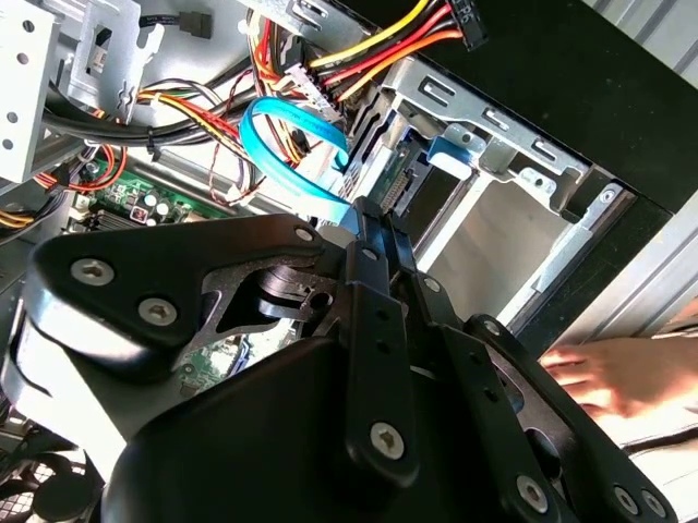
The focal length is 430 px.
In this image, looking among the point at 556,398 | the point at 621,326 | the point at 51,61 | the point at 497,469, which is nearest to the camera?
the point at 497,469

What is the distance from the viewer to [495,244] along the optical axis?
9.88 inches

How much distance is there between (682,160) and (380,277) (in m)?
0.12

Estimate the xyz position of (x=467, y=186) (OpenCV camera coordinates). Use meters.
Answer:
(0.048, -0.030, 0.175)

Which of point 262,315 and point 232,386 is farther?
point 262,315

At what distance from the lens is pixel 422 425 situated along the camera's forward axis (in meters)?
0.08

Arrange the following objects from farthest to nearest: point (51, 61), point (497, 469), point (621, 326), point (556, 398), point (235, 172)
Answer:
point (621, 326) > point (235, 172) > point (51, 61) > point (556, 398) > point (497, 469)

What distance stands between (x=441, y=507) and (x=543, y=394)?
0.05 metres

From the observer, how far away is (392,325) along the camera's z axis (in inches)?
3.61

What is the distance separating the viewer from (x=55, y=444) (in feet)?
1.11

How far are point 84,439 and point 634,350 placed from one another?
1.503 ft

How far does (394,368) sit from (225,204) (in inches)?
10.56

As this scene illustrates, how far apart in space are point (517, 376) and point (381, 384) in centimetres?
5.1

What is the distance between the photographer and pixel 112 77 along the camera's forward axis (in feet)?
0.75

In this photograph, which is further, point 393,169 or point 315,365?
point 393,169

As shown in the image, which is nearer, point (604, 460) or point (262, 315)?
point (604, 460)

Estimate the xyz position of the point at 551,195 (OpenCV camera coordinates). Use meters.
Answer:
(0.080, -0.025, 0.170)

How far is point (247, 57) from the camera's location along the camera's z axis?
0.897 ft

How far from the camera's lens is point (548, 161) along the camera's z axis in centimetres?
15.3

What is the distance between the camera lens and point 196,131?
25.0 centimetres

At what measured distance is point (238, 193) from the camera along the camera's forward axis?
0.31 metres

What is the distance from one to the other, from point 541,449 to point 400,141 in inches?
4.63

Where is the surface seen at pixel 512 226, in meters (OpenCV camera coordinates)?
(0.092, -0.019, 0.241)
